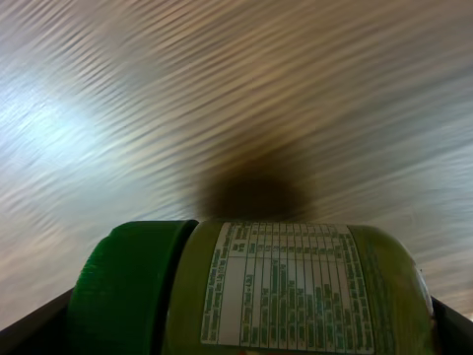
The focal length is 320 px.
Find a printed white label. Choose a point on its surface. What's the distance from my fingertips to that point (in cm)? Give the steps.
Where the fingertips would meet: at (248, 294), depth ≈ 9.5 cm
Printed white label: at (286, 301), depth ≈ 6.4 cm
Forward = object depth − fingertip depth = 6.4 − 9.5 = -3.1 cm
Right of the fingertips ≈ 0.8 cm
Down from the fingertips ≈ -1.0 cm
Total distance = √(forward² + right² + down²) = √((-3.1)² + 0.8² + (-1.0)²) = 3.4 cm
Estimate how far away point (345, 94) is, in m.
0.117
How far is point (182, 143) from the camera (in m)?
0.129
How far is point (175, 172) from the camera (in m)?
0.135
